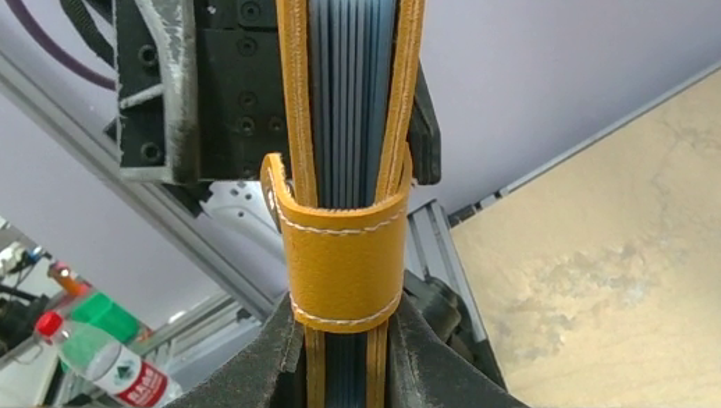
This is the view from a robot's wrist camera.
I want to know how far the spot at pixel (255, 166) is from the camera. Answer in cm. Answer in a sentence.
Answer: Relative to the camera, the spot at pixel (255, 166) sits at a depth of 20.6 cm.
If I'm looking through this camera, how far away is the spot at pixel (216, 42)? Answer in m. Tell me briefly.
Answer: The depth of the spot at pixel (216, 42) is 0.200 m.
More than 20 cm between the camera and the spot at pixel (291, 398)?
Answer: Nope
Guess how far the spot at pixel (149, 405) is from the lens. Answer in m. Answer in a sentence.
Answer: The spot at pixel (149, 405) lies at roughly 0.835 m from the camera.
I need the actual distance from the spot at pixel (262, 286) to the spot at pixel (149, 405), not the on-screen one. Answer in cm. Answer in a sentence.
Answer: The distance of the spot at pixel (262, 286) from the spot at pixel (149, 405) is about 23.1 cm.
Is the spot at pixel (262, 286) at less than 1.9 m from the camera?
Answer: Yep
